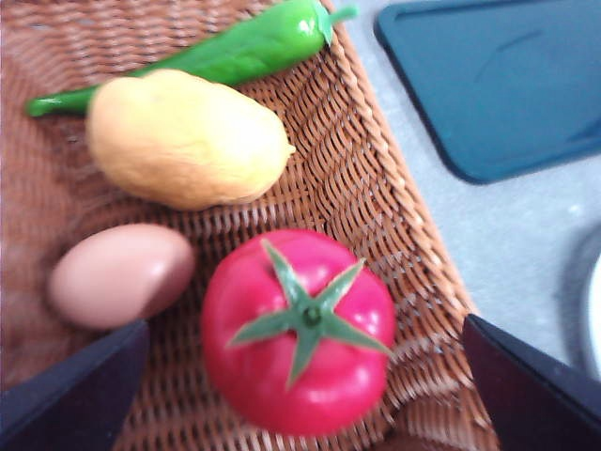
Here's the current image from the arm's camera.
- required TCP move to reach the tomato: left by 0.004 metres; down by 0.017 metres; forward by 0.023 metres
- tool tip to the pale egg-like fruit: 0.100 metres
